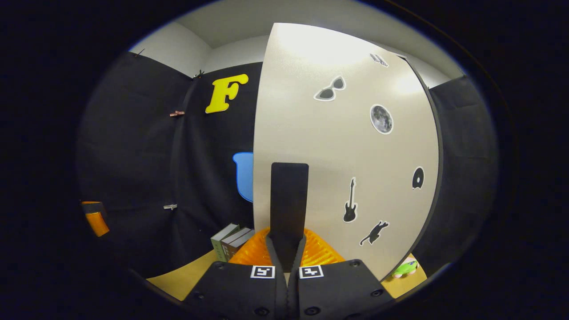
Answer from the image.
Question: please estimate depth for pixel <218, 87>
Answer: approximately 69.2 cm

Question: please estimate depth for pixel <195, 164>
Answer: approximately 71.4 cm

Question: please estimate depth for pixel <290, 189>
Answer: approximately 11.3 cm

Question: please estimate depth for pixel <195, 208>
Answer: approximately 73.3 cm

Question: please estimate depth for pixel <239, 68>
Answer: approximately 67.6 cm

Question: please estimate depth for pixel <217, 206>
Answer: approximately 72.3 cm

